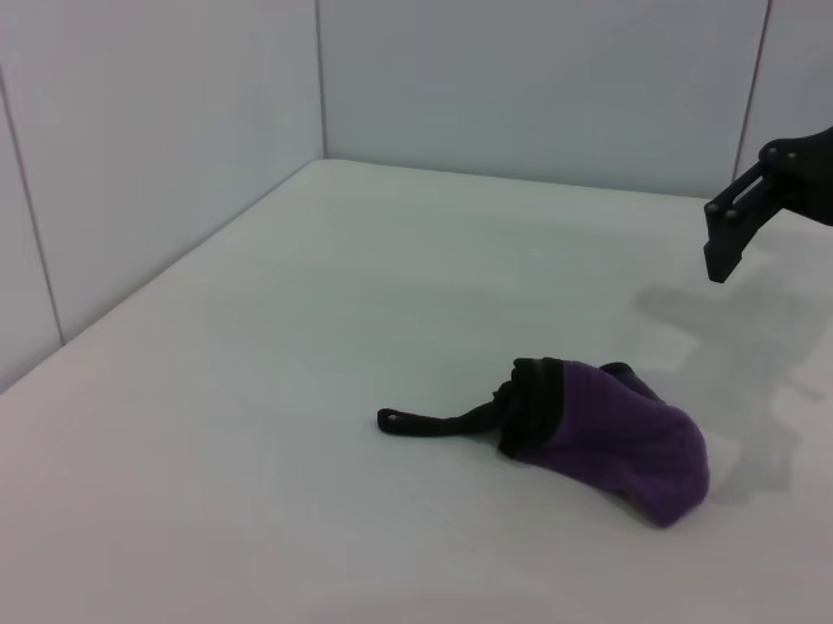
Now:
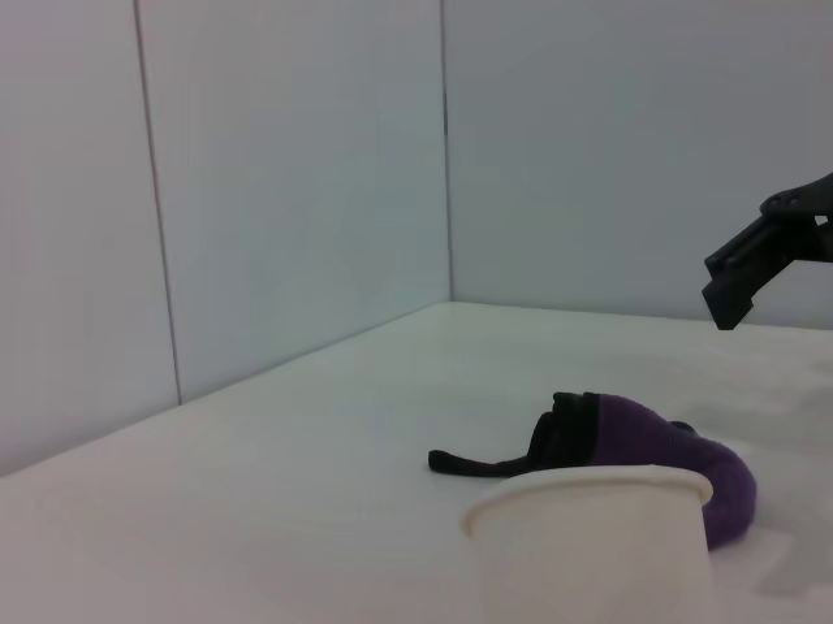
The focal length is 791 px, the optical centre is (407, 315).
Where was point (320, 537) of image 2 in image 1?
[293, 543]
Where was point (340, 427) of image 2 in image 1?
[263, 368]
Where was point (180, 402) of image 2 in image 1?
[62, 342]
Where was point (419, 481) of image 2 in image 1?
[371, 448]
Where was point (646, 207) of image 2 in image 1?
[539, 63]
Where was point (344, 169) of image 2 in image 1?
[213, 26]
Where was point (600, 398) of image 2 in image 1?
[563, 367]
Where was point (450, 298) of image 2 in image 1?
[325, 154]
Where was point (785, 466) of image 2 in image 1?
[707, 392]
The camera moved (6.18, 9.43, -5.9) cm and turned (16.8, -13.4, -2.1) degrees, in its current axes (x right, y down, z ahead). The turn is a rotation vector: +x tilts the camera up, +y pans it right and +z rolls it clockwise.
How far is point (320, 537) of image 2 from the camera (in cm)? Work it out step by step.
In image 1: (293, 543)
Lens distortion: small
With the camera's turn undone = (293, 543) rotated by (-16.8, 13.4, 2.1) degrees = (463, 822)
Shift in y = 822 - 537 = 285 px
Pixels from centre = 822 - 315 = 507 px
Depth = (focal length * move down - pixels from centre * move ahead) / shift = (791 * 9.43 - 507 * (-5.9)) / 285 = (7459.13 - (-2991.3)) / 285 = 10450.43 / 285 = 36.7 cm
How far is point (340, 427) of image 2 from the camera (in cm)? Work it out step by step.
In image 1: (263, 368)
Lens distortion: small
With the camera's turn undone = (263, 368) rotated by (-16.8, 13.4, 2.1) degrees = (441, 609)
Shift in y = 609 - 427 = 182 px
Pixels from centre = 609 - 315 = 294 px
Depth = (focal length * move down - pixels from centre * move ahead) / shift = (791 * 9.43 - 294 * (-5.9)) / 182 = (7459.13 - (-1734.6)) / 182 = 9193.73 / 182 = 50.5 cm
